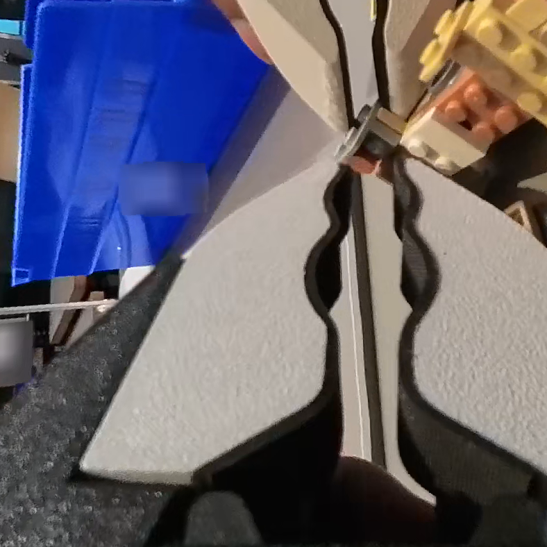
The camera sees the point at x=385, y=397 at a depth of 19.0 cm.
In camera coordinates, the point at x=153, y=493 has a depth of 6.7 cm.
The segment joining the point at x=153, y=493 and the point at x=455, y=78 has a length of 9.8 cm.
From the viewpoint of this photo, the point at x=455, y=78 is 11.5 cm away.
